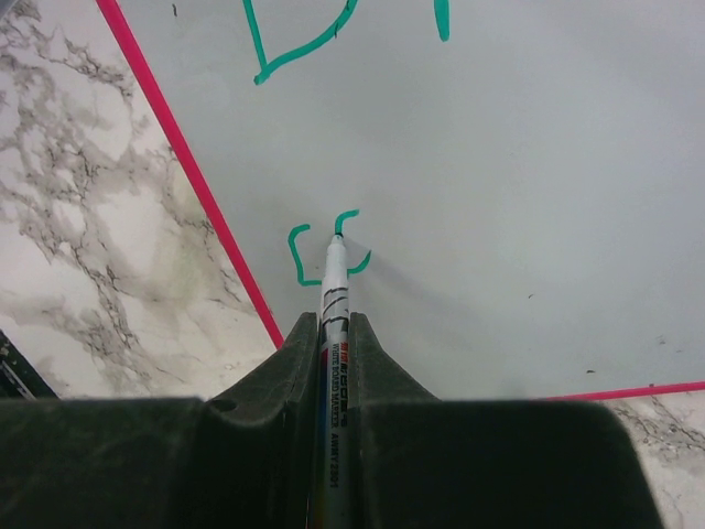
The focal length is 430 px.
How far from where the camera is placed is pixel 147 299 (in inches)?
13.29

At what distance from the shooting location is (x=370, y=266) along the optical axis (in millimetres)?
195

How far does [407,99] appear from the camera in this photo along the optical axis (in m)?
0.151

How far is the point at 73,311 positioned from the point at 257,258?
24.6 centimetres

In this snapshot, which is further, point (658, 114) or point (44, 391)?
point (44, 391)

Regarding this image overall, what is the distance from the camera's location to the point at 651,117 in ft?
0.495

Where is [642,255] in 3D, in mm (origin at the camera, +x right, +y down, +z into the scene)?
(124, -5, 185)

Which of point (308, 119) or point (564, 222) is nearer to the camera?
point (308, 119)

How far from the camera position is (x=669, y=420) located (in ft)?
0.832

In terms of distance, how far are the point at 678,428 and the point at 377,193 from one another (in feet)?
0.768

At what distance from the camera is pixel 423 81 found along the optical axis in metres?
0.147

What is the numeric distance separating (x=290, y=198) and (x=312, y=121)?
0.034m

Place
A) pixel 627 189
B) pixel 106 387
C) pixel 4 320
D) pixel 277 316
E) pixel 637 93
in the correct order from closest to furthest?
pixel 637 93
pixel 627 189
pixel 277 316
pixel 106 387
pixel 4 320

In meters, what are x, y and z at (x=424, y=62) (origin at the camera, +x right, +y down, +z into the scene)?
(0.023, -0.068, 0.143)

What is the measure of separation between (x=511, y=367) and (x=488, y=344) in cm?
2.3

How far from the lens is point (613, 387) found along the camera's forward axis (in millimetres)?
236

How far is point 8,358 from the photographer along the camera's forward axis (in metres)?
0.360

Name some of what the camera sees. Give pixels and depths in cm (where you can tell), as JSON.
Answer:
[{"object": "white marker", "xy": [333, 291]}, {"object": "board", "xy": [496, 165], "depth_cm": 16.4}]
